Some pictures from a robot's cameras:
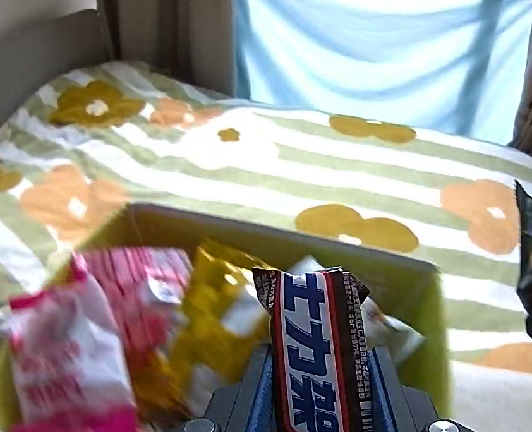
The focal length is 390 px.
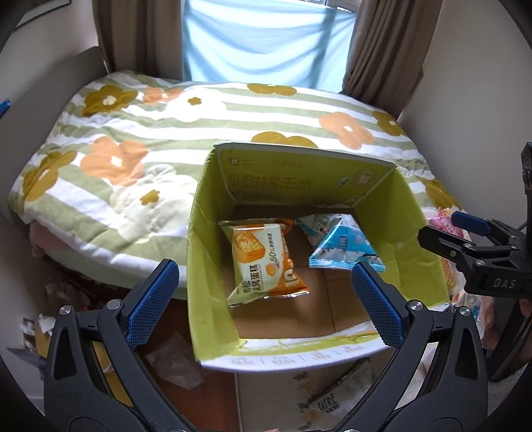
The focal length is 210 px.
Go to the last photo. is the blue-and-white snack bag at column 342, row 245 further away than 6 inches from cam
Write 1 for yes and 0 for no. 1
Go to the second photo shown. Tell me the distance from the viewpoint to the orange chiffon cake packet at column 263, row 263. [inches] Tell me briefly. Approximately 9.6 inches.
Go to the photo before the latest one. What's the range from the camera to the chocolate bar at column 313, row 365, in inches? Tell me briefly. Roughly 4.2 inches from the viewpoint.
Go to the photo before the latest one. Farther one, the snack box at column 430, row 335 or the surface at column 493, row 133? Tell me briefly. Looks like the surface at column 493, row 133.
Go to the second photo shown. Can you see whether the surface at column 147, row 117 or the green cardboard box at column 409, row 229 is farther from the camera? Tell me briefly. the surface at column 147, row 117
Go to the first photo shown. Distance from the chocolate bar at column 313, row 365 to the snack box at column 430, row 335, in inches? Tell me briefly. About 7.8 inches, straight-line.
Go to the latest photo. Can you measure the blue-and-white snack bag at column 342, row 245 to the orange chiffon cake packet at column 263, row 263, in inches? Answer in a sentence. The distance is about 4.1 inches.
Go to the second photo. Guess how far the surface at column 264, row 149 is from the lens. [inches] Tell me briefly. Close to 10.5 inches.
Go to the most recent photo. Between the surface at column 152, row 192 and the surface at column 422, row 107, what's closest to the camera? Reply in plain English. The surface at column 152, row 192, by the look of it.
